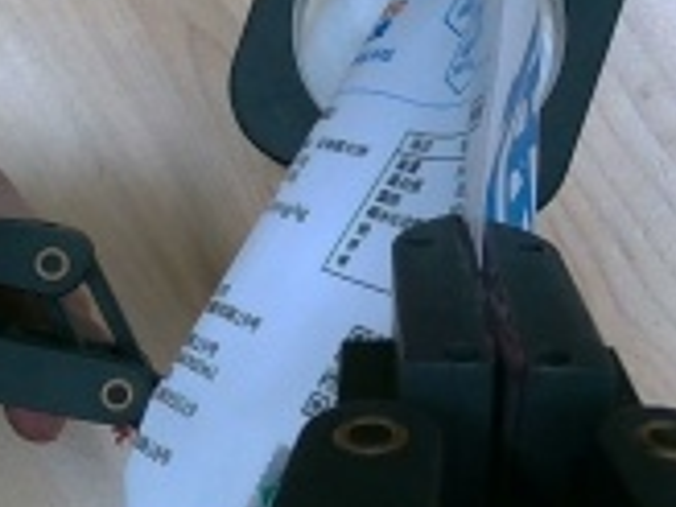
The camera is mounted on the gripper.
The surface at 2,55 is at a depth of 0.277 m.
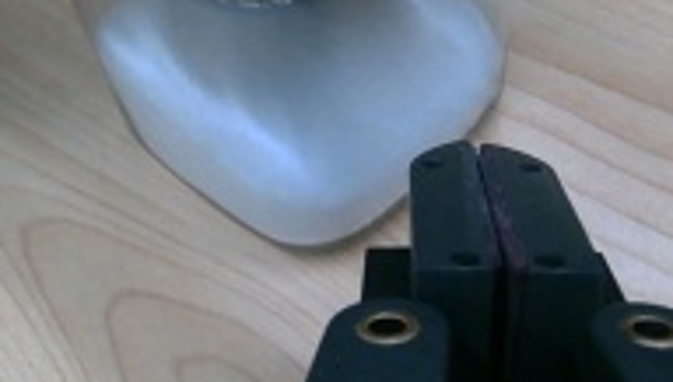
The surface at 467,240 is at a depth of 0.083 m.
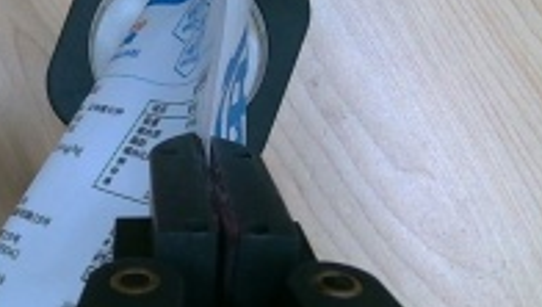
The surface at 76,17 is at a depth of 0.181 m.
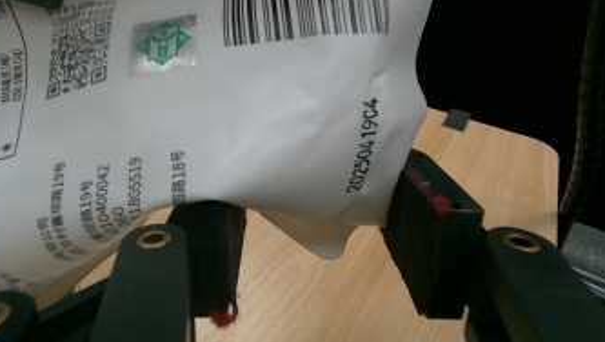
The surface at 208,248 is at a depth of 0.069 m.
